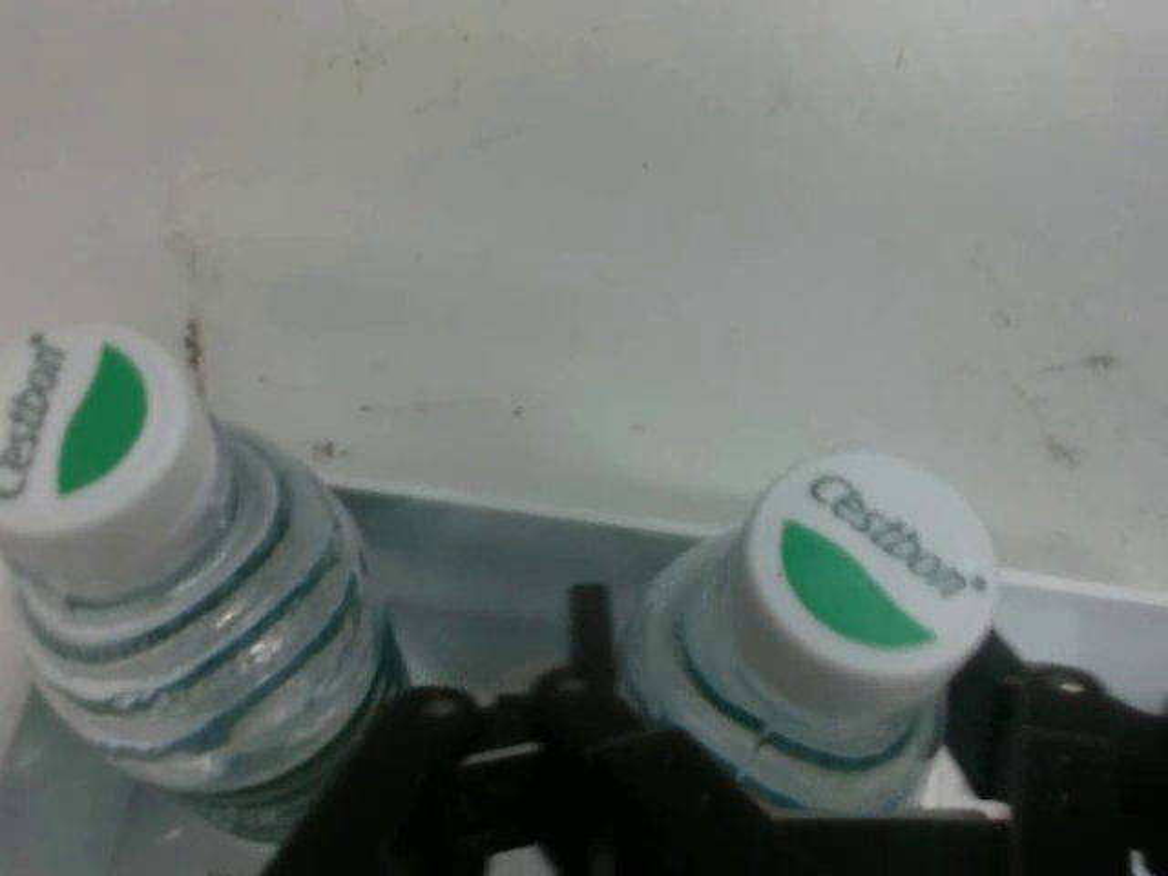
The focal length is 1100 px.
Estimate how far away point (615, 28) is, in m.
0.446
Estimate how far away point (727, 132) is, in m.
0.422
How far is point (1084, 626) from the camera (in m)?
0.279
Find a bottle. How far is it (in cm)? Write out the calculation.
Location: (208, 639)
Edges: (51, 707), (267, 443)
Size in the image = sqrt((267 - 51)^2 + (707 - 443)^2) = 341 px
Real size ≈ 5.5 cm
Depth = focal length * real size / size in the image = 1100 * 5.5 / 341 = 17.7 cm
